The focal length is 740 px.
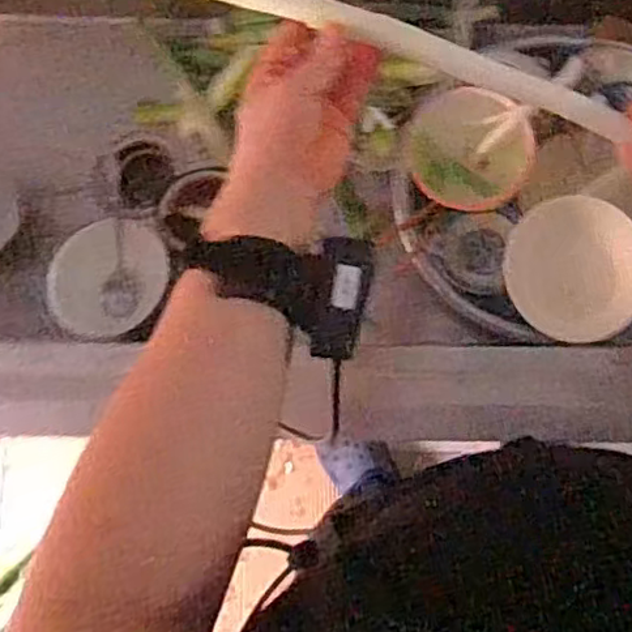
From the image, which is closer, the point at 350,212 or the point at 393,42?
the point at 393,42

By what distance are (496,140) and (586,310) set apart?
195 millimetres

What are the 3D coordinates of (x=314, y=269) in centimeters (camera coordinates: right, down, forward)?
(0.1, -2.8, 44.5)

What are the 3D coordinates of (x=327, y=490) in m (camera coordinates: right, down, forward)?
(0.036, 0.295, 1.440)

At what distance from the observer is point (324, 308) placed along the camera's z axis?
0.449 meters

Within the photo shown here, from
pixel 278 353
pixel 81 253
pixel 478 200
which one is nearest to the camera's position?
pixel 278 353

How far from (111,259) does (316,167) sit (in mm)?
478

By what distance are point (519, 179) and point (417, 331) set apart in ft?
0.620

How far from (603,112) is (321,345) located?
0.242m

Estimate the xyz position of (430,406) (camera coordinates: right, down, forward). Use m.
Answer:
(0.100, 0.073, 0.644)

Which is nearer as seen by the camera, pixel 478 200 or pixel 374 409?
pixel 374 409

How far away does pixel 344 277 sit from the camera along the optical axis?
17.26 inches

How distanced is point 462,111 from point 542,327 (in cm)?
23.5

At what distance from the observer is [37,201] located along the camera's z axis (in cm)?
94.4

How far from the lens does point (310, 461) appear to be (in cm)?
142.8

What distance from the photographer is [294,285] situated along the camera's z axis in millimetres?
445

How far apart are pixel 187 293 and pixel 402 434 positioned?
274mm

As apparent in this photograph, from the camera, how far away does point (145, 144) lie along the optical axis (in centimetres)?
92.6

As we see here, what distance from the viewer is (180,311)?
42.7 centimetres

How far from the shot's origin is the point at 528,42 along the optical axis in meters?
0.741

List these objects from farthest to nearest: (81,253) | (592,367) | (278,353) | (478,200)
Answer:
(81,253) → (478,200) → (592,367) → (278,353)

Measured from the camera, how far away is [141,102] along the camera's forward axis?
90.4cm

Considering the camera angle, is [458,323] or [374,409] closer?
[374,409]
